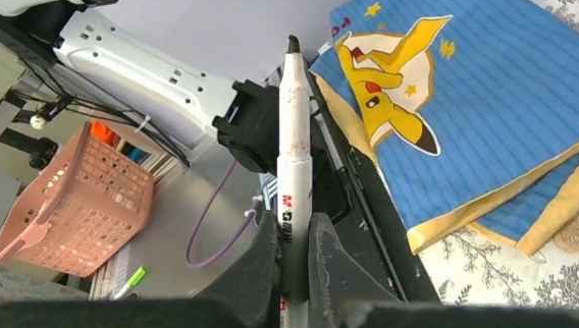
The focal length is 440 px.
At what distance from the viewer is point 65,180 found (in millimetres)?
725

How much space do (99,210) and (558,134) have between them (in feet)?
2.326

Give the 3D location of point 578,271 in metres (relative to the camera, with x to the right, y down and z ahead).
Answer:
(0.210, 0.078, 0.310)

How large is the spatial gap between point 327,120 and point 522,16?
26.8 centimetres

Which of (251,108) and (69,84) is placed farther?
(69,84)

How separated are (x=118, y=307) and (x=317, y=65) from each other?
66.3 cm

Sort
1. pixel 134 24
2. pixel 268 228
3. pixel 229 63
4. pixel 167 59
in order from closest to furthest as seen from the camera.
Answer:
pixel 268 228
pixel 167 59
pixel 134 24
pixel 229 63

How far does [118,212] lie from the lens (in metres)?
0.805

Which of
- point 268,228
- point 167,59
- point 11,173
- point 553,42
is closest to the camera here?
point 268,228

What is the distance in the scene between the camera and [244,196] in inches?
26.24

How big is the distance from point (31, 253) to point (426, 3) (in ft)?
2.565

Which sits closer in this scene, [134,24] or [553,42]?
[553,42]

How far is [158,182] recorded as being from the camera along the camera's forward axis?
3.000 feet

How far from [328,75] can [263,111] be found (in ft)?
0.641

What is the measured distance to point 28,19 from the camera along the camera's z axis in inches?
17.63

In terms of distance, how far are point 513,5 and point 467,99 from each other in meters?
0.126

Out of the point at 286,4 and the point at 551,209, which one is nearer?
the point at 551,209

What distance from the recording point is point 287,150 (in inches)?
4.78

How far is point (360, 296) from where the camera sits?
79 mm

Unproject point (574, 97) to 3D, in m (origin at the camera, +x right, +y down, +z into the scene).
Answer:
(0.236, -0.055, 0.355)

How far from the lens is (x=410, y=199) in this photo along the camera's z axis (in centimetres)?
41.8

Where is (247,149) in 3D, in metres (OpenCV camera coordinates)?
(-0.045, -0.016, 0.480)

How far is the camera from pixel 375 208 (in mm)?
482
